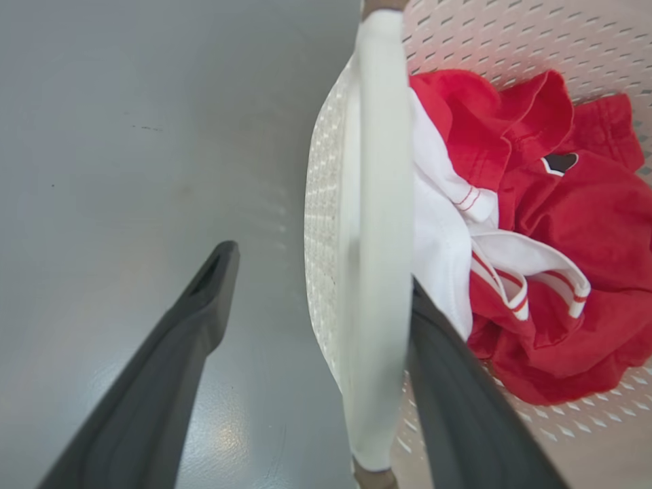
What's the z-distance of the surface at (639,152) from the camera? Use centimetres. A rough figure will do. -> About 22 centimetres from the camera.
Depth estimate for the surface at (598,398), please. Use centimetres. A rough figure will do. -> The depth is 20 centimetres.
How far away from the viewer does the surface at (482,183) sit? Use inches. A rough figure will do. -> I'd say 7 inches.
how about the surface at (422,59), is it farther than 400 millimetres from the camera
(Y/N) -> N
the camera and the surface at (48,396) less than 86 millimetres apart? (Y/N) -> N
